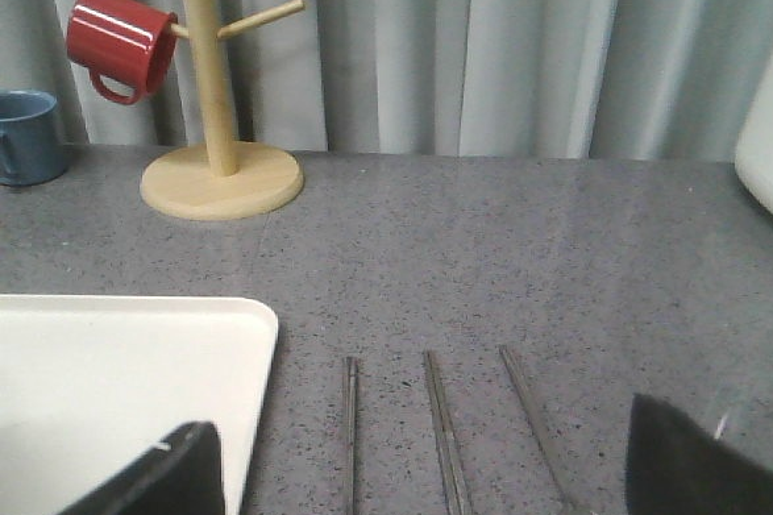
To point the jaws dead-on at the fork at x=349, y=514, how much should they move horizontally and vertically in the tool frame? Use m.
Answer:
Move 0.039 m left and 0.157 m down.
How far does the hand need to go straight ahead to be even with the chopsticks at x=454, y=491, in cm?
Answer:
About 19.2 cm.
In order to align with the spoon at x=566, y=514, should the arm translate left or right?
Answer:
Right, I think.
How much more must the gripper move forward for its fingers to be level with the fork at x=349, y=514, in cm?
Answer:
About 17.6 cm along the axis.
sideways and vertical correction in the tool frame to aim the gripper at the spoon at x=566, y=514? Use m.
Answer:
Go 0.074 m right and 0.162 m down.
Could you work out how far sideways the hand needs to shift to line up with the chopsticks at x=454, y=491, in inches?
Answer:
0.6 in right, more or less.
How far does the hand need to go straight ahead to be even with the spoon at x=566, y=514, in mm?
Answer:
Looks like 182 mm.
